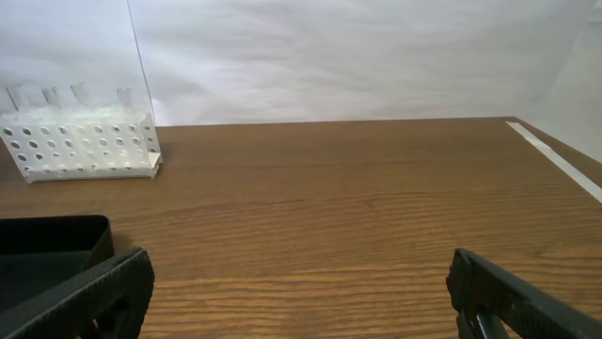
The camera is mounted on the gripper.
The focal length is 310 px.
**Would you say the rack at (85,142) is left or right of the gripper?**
left

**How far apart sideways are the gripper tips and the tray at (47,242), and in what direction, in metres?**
0.274 to the left

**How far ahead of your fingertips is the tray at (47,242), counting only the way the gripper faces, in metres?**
0.138

